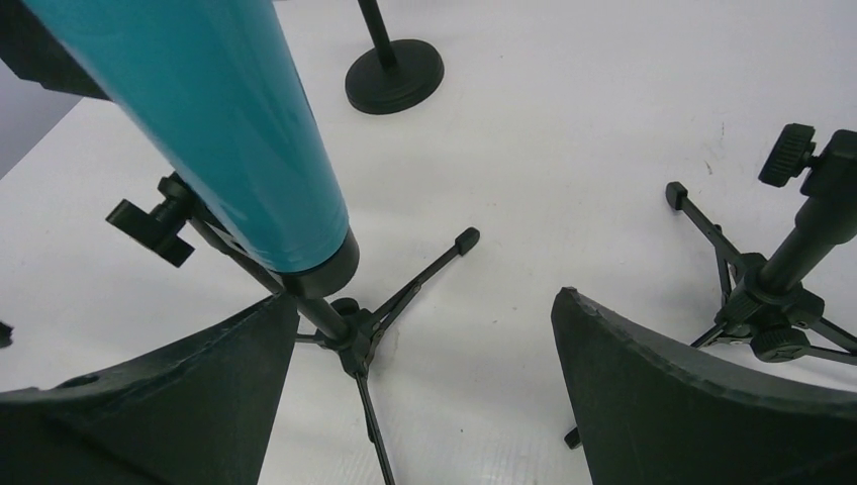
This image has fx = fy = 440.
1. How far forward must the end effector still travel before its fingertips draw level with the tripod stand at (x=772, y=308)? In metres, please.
About 0.024 metres
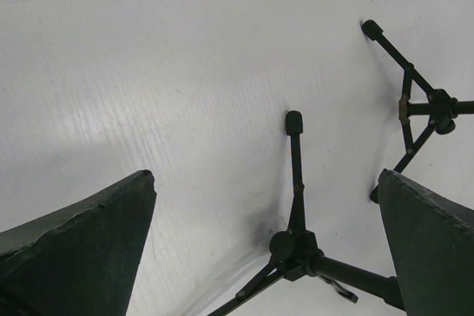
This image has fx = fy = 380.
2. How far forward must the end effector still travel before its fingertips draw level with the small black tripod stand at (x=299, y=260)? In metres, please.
About 0.031 metres
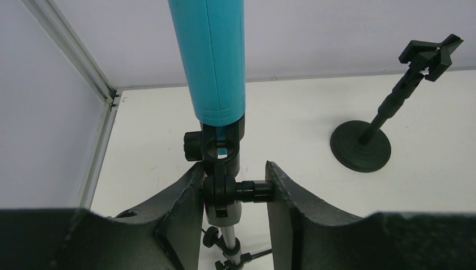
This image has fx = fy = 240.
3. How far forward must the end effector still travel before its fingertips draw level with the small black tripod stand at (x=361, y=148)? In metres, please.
About 0.195 metres
